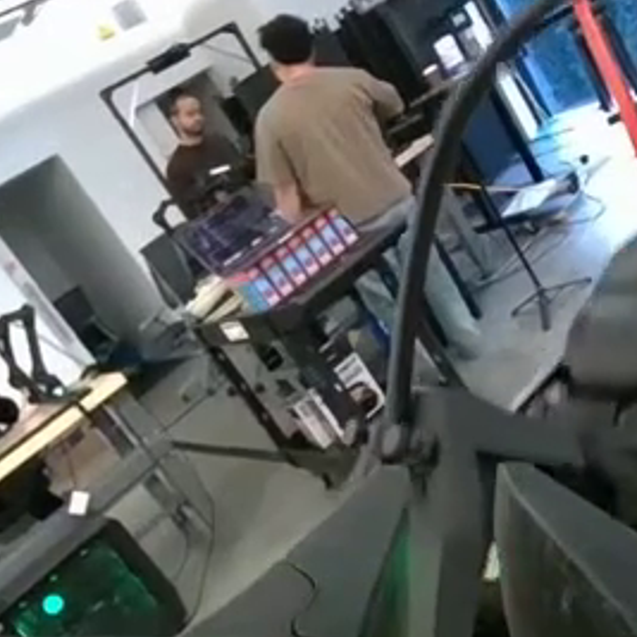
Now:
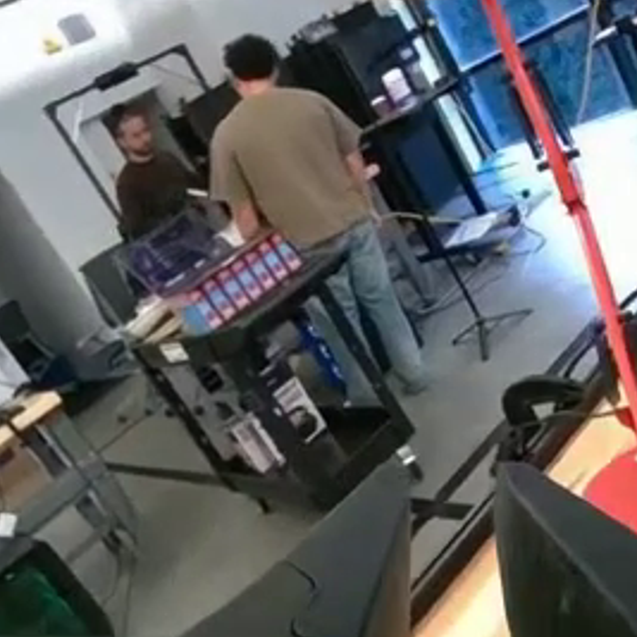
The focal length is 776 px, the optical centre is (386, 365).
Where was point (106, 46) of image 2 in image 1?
[157, 29]
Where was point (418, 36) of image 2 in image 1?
[470, 1]
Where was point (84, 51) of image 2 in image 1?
[136, 35]
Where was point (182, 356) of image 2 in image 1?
[242, 335]
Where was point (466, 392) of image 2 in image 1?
[528, 363]
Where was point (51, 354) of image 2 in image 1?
[114, 337]
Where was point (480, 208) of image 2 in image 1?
[538, 176]
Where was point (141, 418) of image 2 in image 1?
[204, 397]
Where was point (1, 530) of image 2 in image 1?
[74, 509]
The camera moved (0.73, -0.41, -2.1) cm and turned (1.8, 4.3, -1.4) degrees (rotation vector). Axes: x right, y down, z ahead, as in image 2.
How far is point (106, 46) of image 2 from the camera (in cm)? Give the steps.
Match in image 1: (157, 29)
Lens distortion: small
With the camera's turn undone = (157, 29) rotated by (-1.8, -4.3, 1.4) degrees = (104, 43)
Disparity in y = 43 - 46 = -3 px, too small to triangulate
Depth ≈ 492.9 cm
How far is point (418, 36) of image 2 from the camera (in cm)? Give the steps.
Match in image 1: (470, 1)
Lens distortion: small
With the camera's turn undone = (470, 1) rotated by (-1.8, -4.3, 1.4) degrees = (419, 34)
Disparity in y = 34 - 36 = -2 px, too small to triangulate
Depth ≈ 445.9 cm
